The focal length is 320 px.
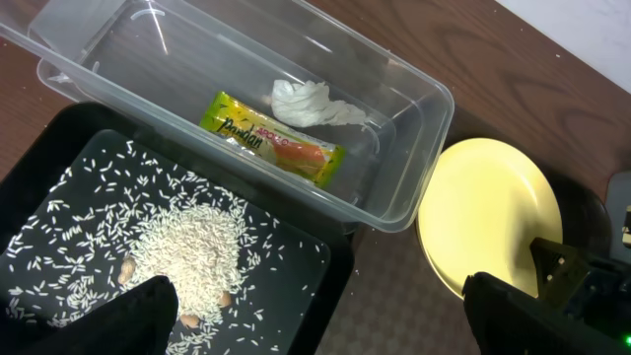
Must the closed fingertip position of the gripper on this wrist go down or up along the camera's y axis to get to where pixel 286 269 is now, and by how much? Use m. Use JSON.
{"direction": "down", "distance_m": 0.053}

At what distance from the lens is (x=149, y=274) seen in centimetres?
27.4

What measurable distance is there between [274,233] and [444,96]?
0.193 metres

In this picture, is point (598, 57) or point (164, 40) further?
point (598, 57)

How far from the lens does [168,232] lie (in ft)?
0.932

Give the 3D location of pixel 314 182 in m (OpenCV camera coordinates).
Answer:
(-0.004, 0.005, 0.306)

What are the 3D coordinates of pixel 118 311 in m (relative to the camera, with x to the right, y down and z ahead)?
(-0.044, 0.030, 0.070)

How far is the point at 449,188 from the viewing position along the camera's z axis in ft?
1.177

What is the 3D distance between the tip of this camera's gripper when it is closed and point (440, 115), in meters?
0.212

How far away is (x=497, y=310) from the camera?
0.080 meters

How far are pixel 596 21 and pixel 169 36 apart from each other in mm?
517

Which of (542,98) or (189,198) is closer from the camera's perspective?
(189,198)

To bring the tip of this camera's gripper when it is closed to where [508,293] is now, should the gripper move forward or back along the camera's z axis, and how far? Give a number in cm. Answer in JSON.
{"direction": "back", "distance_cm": 1.8}

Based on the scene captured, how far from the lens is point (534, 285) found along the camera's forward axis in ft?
1.185

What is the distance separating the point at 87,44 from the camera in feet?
0.959

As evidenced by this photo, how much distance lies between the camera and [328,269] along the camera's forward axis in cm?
31.2

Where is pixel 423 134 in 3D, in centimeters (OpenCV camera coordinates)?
(8.9, -3.7, 27.3)

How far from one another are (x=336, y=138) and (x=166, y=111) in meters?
0.173

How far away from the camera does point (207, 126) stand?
299 millimetres

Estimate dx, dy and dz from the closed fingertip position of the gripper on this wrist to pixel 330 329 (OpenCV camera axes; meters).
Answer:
(0.012, 0.110, 0.206)

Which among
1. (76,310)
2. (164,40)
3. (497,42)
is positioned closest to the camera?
(76,310)

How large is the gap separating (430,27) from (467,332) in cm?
36.2

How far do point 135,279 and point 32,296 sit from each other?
0.075 meters

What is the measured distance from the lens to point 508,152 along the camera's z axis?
0.371m

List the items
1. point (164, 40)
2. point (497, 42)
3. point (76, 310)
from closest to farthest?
point (76, 310)
point (164, 40)
point (497, 42)

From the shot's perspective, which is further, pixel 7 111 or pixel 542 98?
pixel 542 98

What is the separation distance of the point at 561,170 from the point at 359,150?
279 millimetres
